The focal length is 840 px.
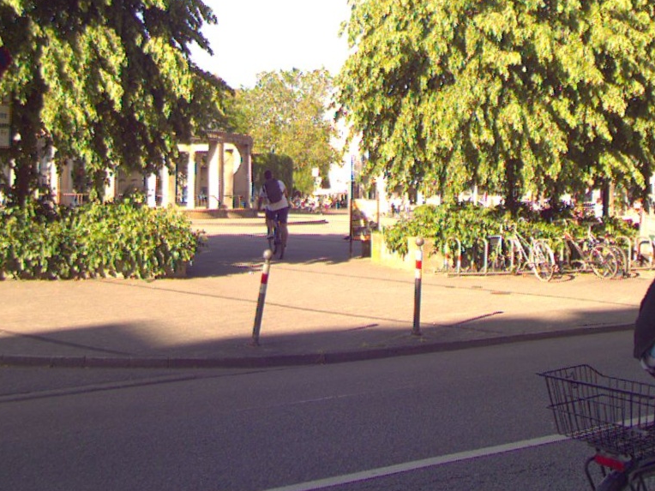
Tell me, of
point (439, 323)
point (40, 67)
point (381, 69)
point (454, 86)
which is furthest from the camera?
point (381, 69)

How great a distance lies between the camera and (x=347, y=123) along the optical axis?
17606 millimetres

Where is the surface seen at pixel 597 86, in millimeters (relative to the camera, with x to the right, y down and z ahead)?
(5131, -2912, 16014)

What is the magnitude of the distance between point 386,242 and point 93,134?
20.4 ft

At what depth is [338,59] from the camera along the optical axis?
60.4 ft

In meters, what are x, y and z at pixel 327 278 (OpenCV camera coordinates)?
(-0.01, 0.52, 13.92)

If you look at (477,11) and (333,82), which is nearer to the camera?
(477,11)

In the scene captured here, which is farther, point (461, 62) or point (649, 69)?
point (649, 69)

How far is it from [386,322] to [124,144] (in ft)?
20.7

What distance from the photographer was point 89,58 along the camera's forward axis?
43.2 feet

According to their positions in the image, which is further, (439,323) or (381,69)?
(381,69)

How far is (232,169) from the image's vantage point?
36792 millimetres

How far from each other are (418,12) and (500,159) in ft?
10.6

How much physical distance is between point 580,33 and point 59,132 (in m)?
9.97

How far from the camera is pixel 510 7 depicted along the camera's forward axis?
641 inches

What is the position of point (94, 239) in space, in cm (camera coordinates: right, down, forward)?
(-381, -10, 1373)

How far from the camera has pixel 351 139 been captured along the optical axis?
55.4ft

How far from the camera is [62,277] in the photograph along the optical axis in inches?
521

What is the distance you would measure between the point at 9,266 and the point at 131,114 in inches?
124

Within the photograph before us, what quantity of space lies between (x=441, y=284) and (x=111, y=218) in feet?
18.5

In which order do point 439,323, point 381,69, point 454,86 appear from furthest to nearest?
point 381,69
point 454,86
point 439,323

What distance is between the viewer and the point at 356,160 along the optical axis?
17166 mm

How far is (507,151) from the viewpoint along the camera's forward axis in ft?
52.1
